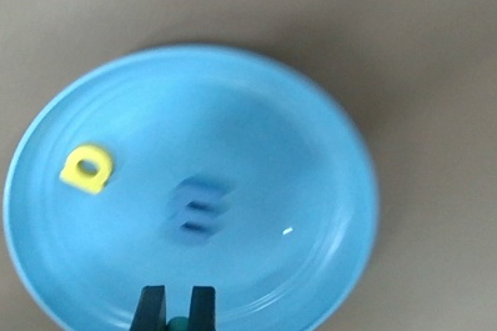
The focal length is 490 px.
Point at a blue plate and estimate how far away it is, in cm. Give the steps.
Location: (237, 191)
Edge pixels: (6, 182), (376, 210)
Size in pixels = √((376 - 6)² + (210 - 182)²) = 371 px
Real size ≈ 19.2 cm
Distance from the camera = focal length × real size / size in pixels = 490 × 19.2 / 371 = 25.4 cm
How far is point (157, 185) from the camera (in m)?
0.269
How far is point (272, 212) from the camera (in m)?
0.275
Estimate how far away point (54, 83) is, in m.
0.255
